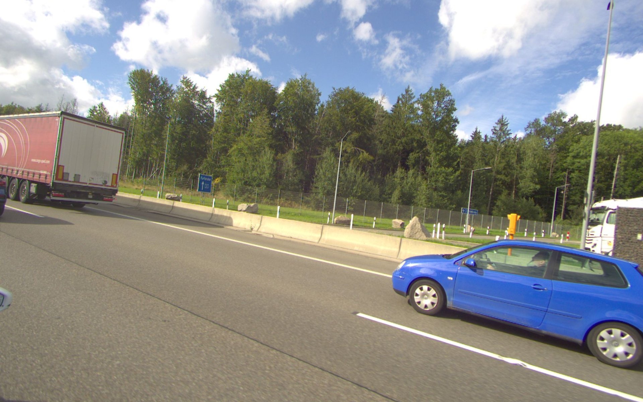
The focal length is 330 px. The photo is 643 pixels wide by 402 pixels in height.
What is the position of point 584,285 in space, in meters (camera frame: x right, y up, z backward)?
(3.60, -1.00, -4.54)

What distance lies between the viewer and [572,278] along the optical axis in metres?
4.69

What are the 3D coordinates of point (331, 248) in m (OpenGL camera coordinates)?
(0.32, -1.48, -13.12)

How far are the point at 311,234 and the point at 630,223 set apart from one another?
1307cm

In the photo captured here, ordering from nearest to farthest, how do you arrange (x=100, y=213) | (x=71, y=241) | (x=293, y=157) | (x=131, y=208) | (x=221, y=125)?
(x=71, y=241)
(x=100, y=213)
(x=131, y=208)
(x=293, y=157)
(x=221, y=125)

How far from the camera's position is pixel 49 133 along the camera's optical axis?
1391 centimetres

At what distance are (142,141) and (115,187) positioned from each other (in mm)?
72282

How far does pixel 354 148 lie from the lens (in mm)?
54909

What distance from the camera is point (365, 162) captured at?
52.6 metres

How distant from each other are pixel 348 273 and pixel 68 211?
1314cm

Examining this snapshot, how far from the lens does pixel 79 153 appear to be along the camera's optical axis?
1321 centimetres

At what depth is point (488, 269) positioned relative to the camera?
516 centimetres

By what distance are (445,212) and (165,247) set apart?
52.5m

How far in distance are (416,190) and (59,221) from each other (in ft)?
162

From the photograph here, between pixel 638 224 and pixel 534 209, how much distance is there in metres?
60.7

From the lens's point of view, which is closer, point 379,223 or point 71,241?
point 71,241

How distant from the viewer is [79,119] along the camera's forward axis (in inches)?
494

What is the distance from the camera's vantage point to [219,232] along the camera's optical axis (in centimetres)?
1373

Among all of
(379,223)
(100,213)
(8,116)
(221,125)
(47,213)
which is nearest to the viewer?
(47,213)

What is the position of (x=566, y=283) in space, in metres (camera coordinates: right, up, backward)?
(3.40, -0.99, -4.61)

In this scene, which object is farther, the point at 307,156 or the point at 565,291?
the point at 307,156

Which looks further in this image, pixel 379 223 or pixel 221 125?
pixel 221 125

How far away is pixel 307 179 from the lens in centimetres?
6811
